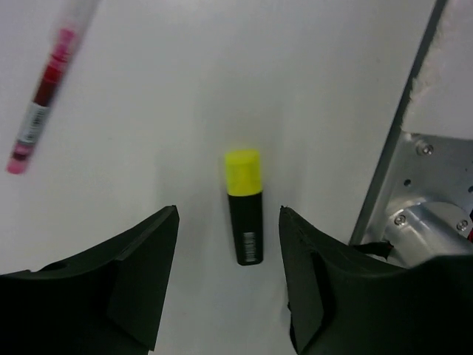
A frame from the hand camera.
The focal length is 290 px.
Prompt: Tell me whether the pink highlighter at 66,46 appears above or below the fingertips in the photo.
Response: In the photo, the pink highlighter at 66,46 is above the fingertips.

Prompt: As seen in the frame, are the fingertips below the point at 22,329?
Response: No.

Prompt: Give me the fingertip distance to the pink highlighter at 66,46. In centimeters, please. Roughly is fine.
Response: 15 cm from the fingertips.

